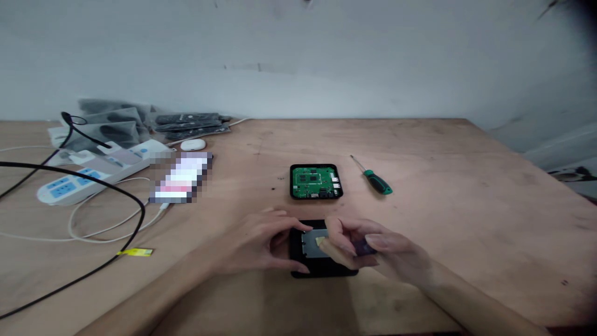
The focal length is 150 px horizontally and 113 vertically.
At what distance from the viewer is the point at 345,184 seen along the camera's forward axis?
0.341 m

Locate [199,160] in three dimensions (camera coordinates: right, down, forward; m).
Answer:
(-0.254, -0.029, 0.377)

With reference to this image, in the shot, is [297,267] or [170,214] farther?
[170,214]

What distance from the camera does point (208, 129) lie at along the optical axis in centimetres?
42.6

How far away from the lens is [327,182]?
1.075 feet

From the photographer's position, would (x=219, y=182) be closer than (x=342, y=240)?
No

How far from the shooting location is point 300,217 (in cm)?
28.7

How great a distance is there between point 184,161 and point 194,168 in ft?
0.096

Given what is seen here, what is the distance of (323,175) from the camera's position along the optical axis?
1.125ft

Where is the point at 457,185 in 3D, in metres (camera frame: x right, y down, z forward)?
(0.372, 0.050, 0.342)

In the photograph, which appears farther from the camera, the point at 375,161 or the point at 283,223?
the point at 375,161

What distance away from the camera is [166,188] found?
324 mm

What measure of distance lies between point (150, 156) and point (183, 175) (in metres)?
0.111

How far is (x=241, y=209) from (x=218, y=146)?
25.2 cm

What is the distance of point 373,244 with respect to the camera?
0.431ft

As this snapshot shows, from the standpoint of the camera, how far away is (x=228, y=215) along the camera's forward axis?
29.3cm

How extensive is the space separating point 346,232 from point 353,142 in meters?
0.337

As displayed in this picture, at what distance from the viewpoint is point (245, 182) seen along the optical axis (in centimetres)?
34.1

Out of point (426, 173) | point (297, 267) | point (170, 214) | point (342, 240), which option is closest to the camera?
point (342, 240)

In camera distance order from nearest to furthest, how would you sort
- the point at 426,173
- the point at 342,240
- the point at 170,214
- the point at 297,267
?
the point at 342,240 < the point at 297,267 < the point at 170,214 < the point at 426,173

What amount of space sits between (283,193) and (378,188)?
207 millimetres

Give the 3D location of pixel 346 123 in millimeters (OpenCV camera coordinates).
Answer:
(162, -200, 491)

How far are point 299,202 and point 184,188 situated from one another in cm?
27.7
